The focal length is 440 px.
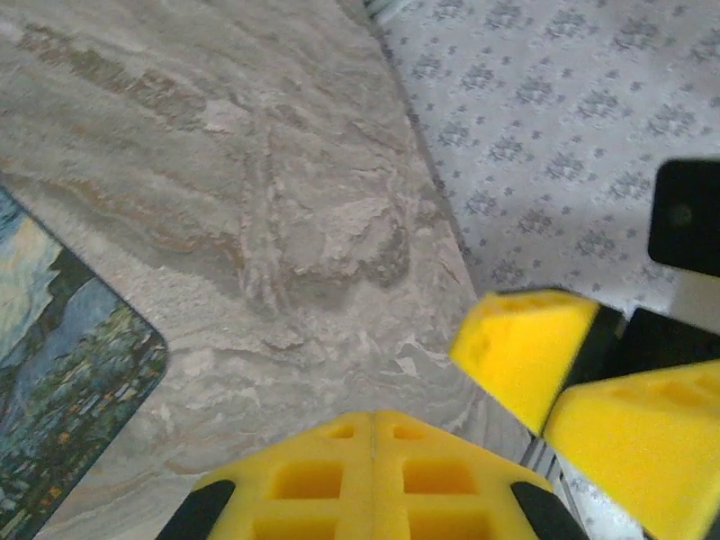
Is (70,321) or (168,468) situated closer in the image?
(70,321)

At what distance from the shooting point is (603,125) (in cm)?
58.1

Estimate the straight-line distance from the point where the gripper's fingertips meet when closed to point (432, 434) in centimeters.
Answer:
1.9

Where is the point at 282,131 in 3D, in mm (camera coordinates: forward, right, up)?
(421, -79, 133)

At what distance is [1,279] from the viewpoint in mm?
154

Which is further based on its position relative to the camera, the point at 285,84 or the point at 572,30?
the point at 572,30

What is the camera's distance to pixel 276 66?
443 millimetres

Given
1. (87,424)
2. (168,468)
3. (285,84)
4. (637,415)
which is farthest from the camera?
(285,84)

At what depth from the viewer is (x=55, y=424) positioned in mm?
154

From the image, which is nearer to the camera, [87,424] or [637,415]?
[637,415]

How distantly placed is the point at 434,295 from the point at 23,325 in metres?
0.45

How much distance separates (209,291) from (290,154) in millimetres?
173

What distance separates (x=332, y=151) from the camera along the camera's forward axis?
1.553 feet

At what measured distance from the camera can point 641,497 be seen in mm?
98

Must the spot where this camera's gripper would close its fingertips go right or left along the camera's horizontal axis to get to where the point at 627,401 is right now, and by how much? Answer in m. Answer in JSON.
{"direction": "right", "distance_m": 0.060}

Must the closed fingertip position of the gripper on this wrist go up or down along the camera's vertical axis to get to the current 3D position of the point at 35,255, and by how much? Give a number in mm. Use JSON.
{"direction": "up", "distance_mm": 41}

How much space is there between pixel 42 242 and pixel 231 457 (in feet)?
0.58

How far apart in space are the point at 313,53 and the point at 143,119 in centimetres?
26.5

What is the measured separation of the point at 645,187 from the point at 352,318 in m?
0.43

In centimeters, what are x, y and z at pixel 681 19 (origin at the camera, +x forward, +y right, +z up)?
(51.7, 37.4, 29.7)

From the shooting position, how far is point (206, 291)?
0.995 feet

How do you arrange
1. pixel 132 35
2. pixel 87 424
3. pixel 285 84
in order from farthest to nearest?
1. pixel 285 84
2. pixel 132 35
3. pixel 87 424

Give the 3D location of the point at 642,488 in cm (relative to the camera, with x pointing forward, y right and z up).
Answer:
(9.8, 6.2, -4.9)

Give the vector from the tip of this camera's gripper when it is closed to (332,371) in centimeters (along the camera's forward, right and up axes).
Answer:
(27.9, -2.9, -5.0)

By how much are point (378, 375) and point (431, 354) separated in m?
0.10

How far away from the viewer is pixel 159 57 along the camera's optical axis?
332mm

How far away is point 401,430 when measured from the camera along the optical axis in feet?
0.27
